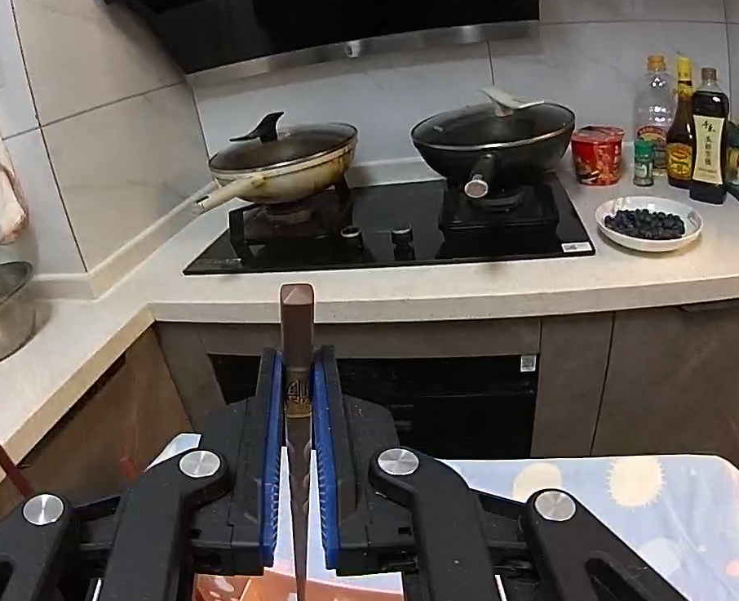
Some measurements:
* **more distant: the brown chopstick at pixel [297, 345] or the spot at pixel [294, 224]:** the spot at pixel [294, 224]
* **more distant: the spot at pixel [122, 159] or the blue dotted cloth at pixel [648, 500]:** the spot at pixel [122, 159]
* **more distant: the spot at pixel [615, 319] or the spot at pixel [326, 226]:** the spot at pixel [326, 226]
* **more distant: the spot at pixel [718, 274] or the spot at pixel [624, 151]:** the spot at pixel [624, 151]
* **depth of the spot at pixel [612, 305]:** 697 millimeters
